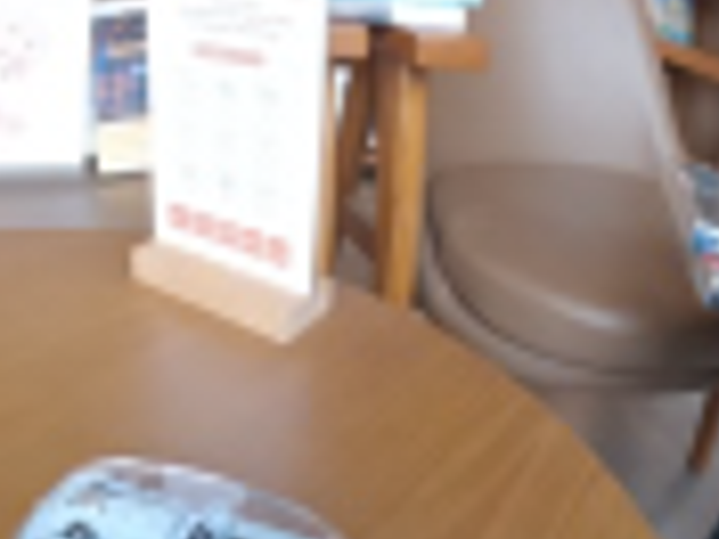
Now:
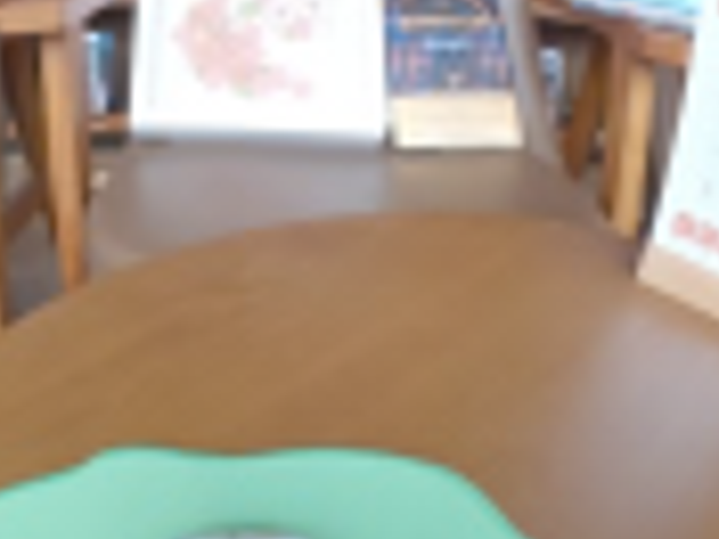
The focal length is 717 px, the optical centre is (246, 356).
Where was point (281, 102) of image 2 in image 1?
out of view
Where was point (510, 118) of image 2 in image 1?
hidden
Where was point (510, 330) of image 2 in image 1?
out of view
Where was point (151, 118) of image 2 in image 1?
out of view
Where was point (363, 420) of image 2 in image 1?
out of view
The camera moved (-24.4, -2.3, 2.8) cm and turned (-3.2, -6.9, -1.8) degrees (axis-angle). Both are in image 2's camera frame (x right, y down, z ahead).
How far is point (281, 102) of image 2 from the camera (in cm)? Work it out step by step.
Match in image 1: out of view, so can't triangulate
Estimated depth ≈ 80.2 cm
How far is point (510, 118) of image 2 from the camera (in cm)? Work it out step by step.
Match in image 1: hidden, so can't triangulate
Estimated depth ≈ 78.4 cm
